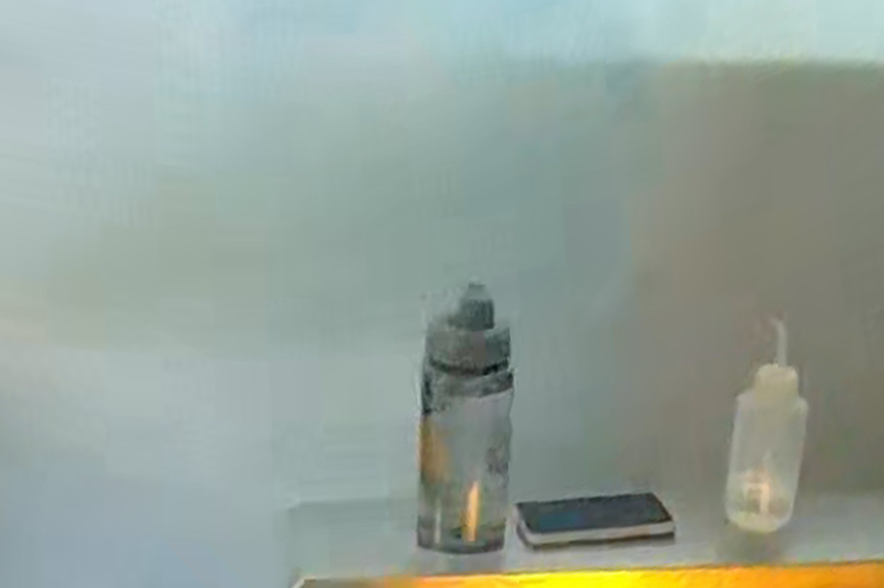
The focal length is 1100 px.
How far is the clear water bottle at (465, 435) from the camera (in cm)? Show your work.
Edges: (469, 285), (462, 555)
Actual size ≈ 25.9 cm
Size in pixels = √((469 − 462)² + (555 − 285)²) = 270 px
Depth = focal length × actual size ÷ size in pixels = 1100 × 25.9 ÷ 270 = 105.5 cm
